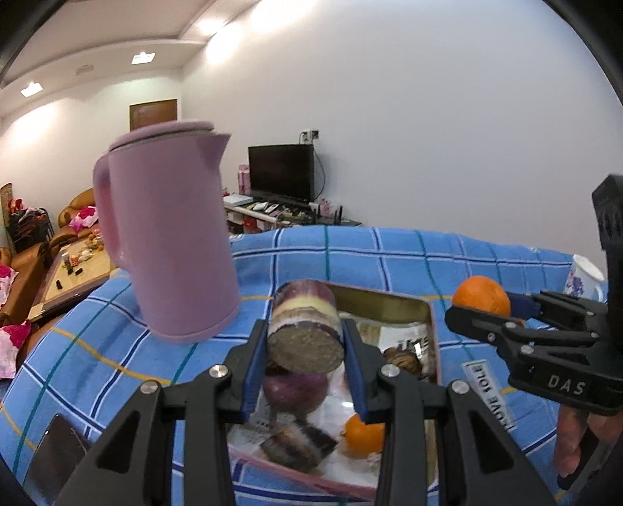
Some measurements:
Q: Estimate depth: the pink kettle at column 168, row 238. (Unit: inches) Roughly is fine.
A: Estimated at 8 in.
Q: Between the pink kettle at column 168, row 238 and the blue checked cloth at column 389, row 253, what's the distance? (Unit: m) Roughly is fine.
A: approx 0.29 m
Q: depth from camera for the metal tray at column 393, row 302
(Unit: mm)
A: 248 mm.
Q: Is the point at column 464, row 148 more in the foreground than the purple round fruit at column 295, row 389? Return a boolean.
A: false
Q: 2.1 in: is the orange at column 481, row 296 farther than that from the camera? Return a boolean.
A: true
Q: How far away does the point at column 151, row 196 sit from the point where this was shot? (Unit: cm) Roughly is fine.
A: About 17 cm.
